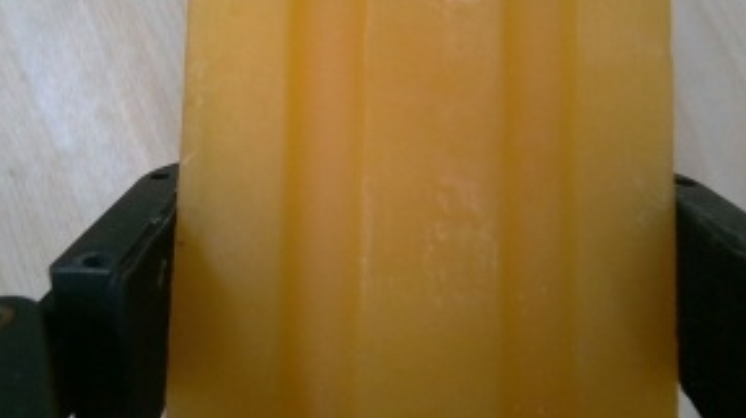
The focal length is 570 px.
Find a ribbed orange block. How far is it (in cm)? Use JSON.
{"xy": [422, 294], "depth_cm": 7.3}
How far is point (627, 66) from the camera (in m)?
0.076
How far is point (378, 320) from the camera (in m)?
0.072
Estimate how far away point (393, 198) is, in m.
0.073
